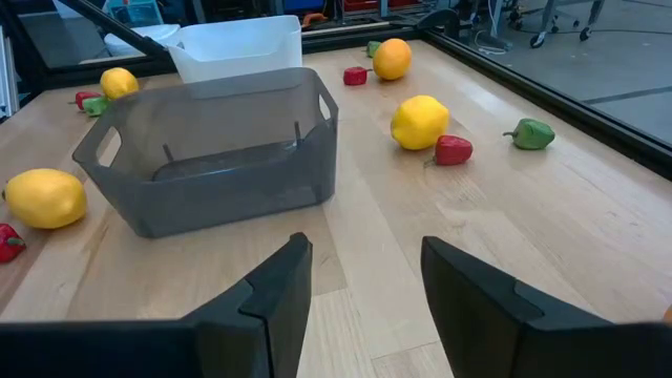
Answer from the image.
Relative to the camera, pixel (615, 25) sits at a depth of 132.2 inches.
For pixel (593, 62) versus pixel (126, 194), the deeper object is pixel (593, 62).
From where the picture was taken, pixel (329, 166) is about 10.9 inches away.
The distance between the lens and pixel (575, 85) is 98.3 inches.
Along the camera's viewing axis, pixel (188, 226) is 10.9 inches out.
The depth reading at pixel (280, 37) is 23.5 inches.
